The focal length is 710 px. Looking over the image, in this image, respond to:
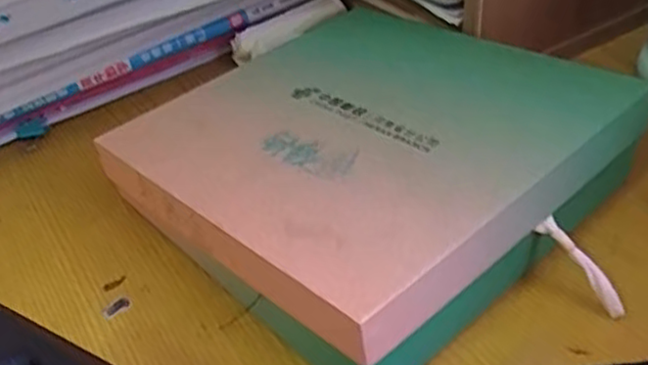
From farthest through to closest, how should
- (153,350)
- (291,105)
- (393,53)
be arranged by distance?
(393,53), (291,105), (153,350)

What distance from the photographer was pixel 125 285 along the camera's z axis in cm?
30.2

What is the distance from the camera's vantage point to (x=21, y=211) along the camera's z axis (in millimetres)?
347

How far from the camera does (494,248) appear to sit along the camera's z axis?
0.810 ft

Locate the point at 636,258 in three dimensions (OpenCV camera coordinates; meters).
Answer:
(0.124, 0.030, 0.287)

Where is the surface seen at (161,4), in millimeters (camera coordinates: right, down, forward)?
(-87, -95, 374)

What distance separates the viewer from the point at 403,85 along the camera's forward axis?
32.4 centimetres

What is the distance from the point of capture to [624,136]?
28.6 cm

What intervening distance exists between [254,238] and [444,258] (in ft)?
0.21

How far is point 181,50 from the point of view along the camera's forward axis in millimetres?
417

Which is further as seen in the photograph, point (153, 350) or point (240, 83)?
point (240, 83)

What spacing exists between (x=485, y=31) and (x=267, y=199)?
0.526 ft

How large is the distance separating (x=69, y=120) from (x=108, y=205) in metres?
0.09

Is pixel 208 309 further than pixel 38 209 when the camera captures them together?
No

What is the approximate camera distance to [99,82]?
39.7 centimetres

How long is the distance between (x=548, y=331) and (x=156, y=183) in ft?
0.53

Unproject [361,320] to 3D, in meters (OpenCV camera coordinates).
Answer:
(0.011, 0.041, 0.210)

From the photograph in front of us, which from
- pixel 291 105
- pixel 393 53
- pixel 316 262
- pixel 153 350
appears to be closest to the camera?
pixel 316 262

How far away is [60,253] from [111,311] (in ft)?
0.16

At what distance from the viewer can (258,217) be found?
25.2 centimetres

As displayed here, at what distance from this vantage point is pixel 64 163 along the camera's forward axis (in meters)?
0.37

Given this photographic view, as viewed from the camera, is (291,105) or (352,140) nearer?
(352,140)
